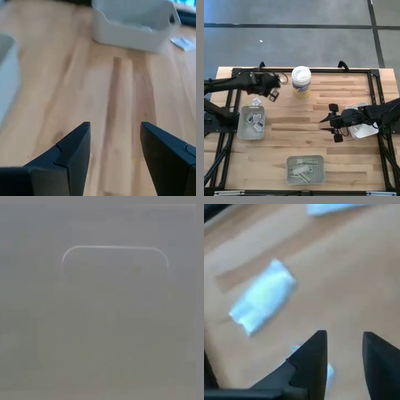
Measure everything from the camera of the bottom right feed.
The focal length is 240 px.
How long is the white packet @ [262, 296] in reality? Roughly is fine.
9 centimetres or so.
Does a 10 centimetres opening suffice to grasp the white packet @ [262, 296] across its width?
Yes
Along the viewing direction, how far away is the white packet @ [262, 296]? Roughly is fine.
It's roughly 27 centimetres from the lens.
